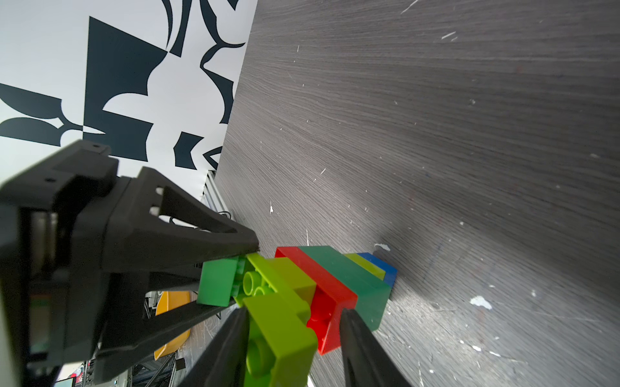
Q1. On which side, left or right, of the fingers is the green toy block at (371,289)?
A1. right

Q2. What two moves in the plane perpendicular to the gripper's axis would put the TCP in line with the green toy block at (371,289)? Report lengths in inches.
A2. right: 1.8 in, then down: 1.1 in

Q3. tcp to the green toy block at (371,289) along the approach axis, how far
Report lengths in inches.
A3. ~1.6 in

